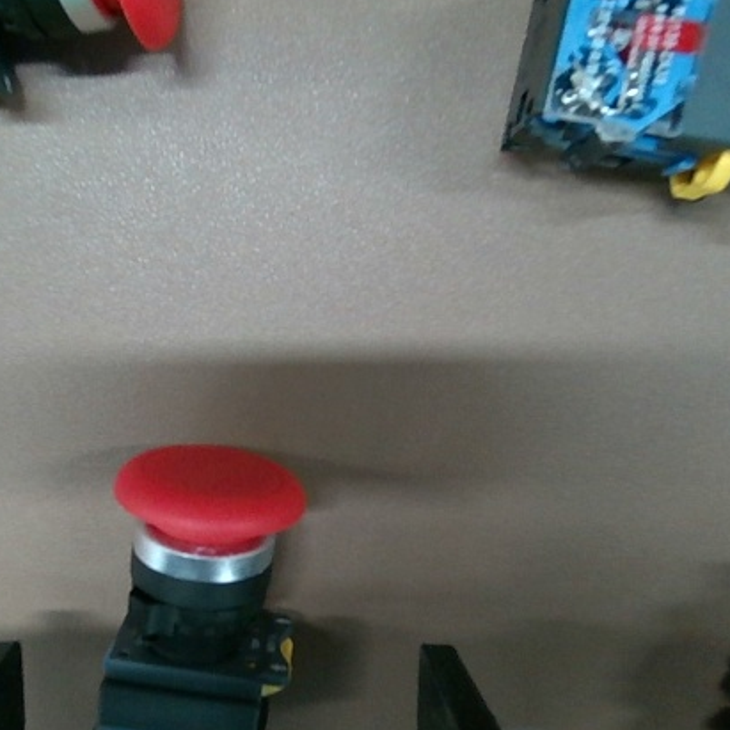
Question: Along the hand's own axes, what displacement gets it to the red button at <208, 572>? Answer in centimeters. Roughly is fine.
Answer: Left: 0 cm / up: 3 cm / back: 3 cm.

